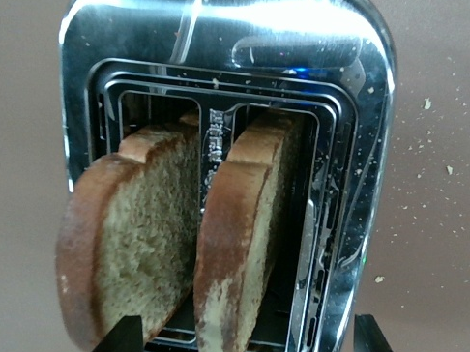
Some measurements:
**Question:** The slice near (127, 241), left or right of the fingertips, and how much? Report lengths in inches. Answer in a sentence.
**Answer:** The arm's lateral step to align the jaws with the slice near (127, 241) is 2.0in to the left.

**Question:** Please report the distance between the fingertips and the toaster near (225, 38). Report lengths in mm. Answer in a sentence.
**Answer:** The toaster near (225, 38) is located 121mm from the end effector's fingertips.

